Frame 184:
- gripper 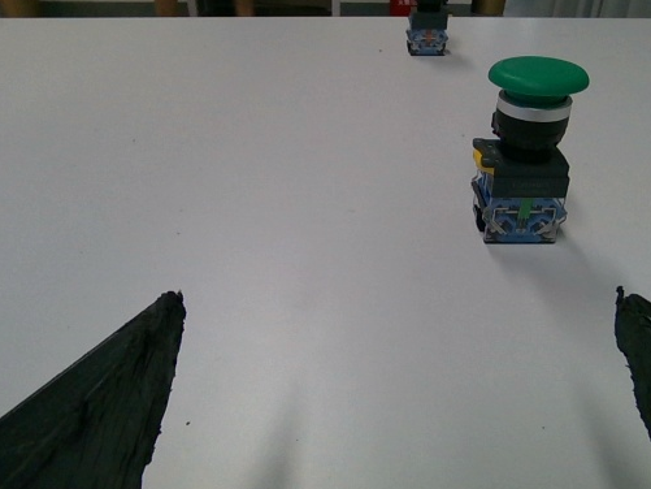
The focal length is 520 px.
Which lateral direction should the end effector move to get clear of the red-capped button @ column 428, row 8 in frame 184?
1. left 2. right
1
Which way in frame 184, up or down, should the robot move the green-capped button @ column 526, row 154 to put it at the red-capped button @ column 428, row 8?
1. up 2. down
1
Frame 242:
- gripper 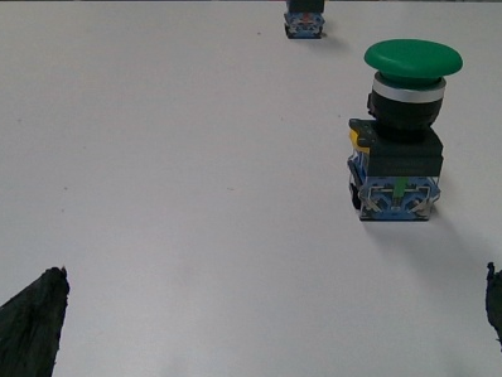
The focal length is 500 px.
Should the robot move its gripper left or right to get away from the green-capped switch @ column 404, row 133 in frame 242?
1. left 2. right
1
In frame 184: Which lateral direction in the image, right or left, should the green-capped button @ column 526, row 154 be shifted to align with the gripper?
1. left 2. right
1
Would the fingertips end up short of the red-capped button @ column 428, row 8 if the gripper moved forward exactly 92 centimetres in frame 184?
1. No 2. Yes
1
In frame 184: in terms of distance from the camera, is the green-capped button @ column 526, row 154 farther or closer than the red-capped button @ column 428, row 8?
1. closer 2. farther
1
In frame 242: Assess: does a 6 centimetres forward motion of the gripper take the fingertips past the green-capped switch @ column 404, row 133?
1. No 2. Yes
1
